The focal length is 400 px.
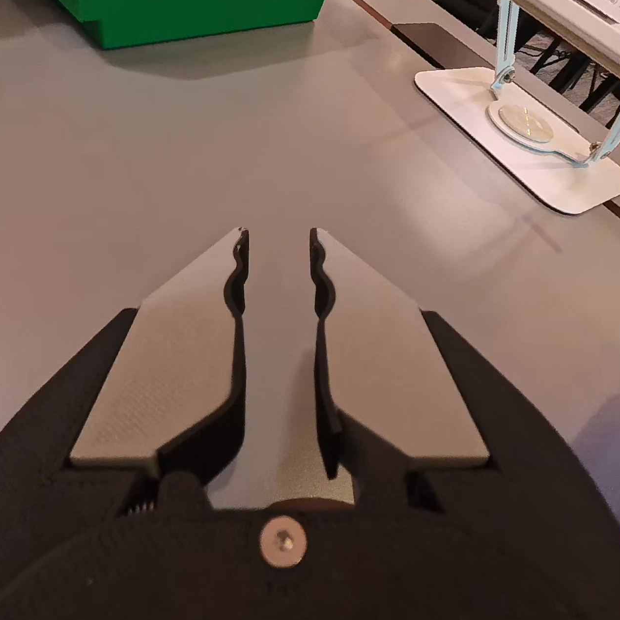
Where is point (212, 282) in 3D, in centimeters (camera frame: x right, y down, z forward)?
(-2.6, -0.8, 10.2)

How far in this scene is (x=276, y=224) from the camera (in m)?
0.258

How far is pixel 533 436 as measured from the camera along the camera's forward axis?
7.3cm

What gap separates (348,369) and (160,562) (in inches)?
1.75

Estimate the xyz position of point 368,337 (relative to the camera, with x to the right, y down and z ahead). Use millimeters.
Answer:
(12, 5, 89)

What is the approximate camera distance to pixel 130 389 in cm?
7.4

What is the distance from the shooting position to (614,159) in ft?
1.551

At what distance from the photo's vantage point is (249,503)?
175 mm

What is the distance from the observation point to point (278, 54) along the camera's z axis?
0.373 metres

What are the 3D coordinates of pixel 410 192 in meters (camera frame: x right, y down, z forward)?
(0.080, -0.097, 0.320)

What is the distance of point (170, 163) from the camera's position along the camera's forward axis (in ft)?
0.841

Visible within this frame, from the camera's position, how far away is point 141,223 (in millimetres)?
225

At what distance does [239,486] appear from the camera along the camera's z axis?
176 mm
